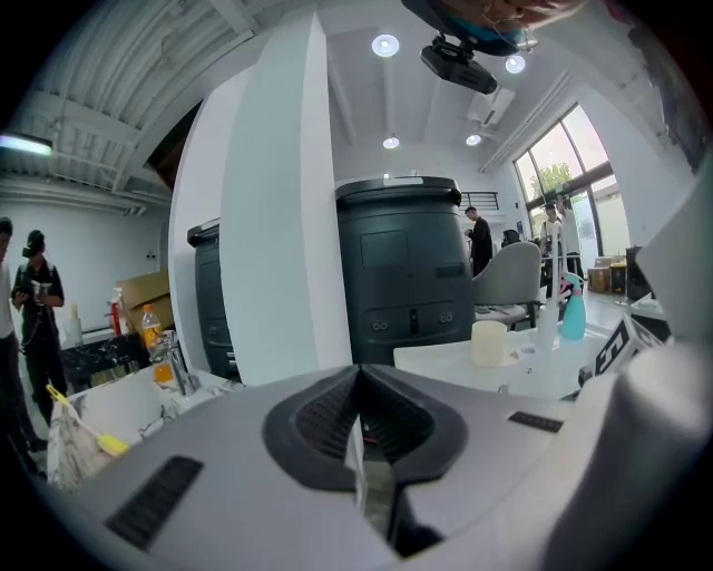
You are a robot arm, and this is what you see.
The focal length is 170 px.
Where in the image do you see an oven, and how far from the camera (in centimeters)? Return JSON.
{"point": null, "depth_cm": null}
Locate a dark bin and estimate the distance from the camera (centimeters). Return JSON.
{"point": [407, 269], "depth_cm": 53.4}
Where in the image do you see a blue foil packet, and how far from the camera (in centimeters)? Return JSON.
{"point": null, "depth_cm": null}
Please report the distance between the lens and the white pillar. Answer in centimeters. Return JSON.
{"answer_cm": 26.8}
